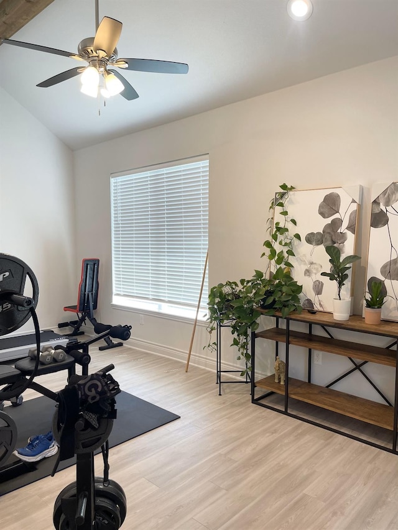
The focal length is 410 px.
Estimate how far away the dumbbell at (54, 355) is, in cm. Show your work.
Edges: (40, 355), (66, 355)
Physical span across the view: about 17.2 cm
Span in the image = 66 - 40 = 26 px
Distance from the camera = focal length * physical span / span in the image = 410 * 17.2 / 26 = 271.2 cm
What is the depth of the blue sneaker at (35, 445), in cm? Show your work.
Edges: (14, 455), (55, 440)
Physical span across the view: about 27.1 cm
Span in the image = sqrt((55 - 14)^2 + (455 - 440)^2) = 44 px
Distance from the camera = focal length * physical span / span in the image = 410 * 27.1 / 44 = 252.5 cm
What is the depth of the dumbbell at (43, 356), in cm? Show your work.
Edges: (28, 355), (53, 358)
Physical span across the view: about 16.2 cm
Span in the image = sqrt((53 - 28)^2 + (358 - 355)^2) = 25 px
Distance from the camera = focal length * physical span / span in the image = 410 * 16.2 / 25 = 265.7 cm
